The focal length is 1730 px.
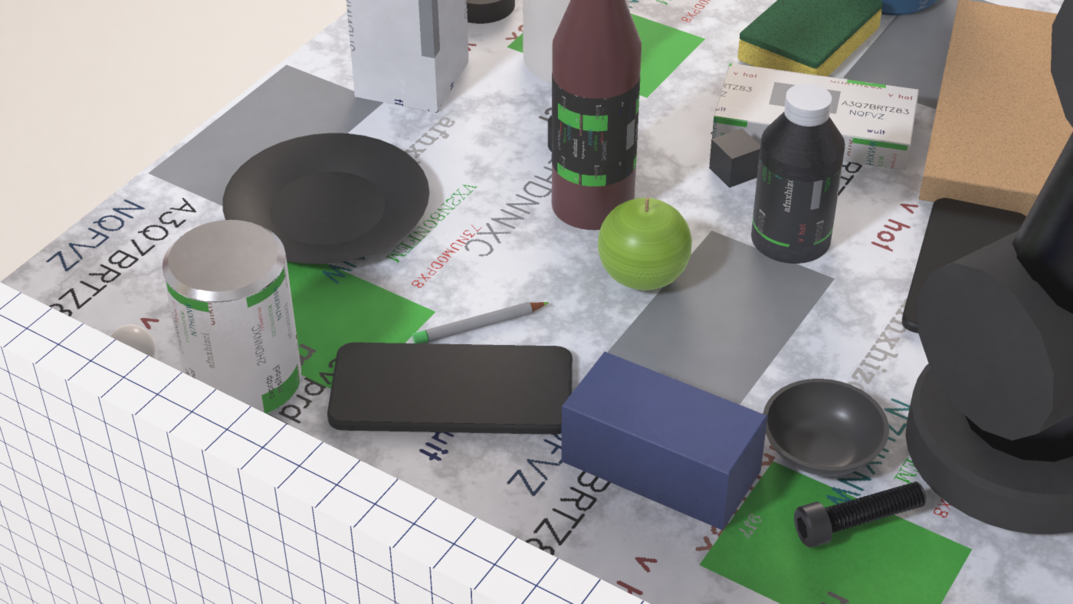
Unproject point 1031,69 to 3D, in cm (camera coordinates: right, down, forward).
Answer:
(38.2, -17.9, 133.3)

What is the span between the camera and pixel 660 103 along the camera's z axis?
1.341 m

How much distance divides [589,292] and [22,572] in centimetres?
62.8

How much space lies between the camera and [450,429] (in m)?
1.082

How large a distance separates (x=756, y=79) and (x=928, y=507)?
413 mm

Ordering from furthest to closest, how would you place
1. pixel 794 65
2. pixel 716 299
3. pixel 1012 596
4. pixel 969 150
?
pixel 794 65 → pixel 969 150 → pixel 716 299 → pixel 1012 596

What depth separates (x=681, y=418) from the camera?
40.34 inches

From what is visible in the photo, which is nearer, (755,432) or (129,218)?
(755,432)

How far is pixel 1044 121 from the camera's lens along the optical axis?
4.212 ft

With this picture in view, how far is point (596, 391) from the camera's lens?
40.99 inches

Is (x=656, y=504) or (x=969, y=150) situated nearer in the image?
(x=656, y=504)

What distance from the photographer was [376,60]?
1.316m

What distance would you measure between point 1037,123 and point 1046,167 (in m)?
0.052

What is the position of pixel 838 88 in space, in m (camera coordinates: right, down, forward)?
(0.229, -0.162, 1.313)

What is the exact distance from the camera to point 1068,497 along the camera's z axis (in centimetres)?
100.2

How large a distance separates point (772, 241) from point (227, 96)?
1.841 metres

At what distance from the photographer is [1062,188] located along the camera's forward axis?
897 millimetres
